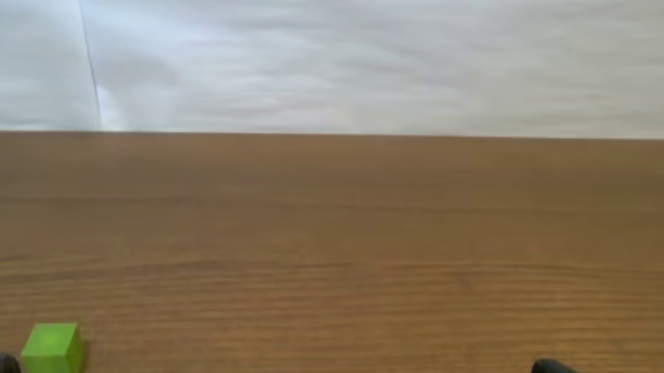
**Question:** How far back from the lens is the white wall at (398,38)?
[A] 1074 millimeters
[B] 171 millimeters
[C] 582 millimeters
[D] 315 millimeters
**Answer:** [C]

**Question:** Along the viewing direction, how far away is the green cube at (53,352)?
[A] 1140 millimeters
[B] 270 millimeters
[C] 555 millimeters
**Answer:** [B]

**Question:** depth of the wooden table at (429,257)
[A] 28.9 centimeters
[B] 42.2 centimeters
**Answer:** [B]

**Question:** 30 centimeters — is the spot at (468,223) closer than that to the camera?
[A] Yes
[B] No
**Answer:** [B]

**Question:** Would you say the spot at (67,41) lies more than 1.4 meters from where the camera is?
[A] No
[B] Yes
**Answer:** [A]

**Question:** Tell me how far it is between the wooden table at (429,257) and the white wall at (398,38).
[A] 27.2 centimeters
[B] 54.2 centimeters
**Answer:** [A]

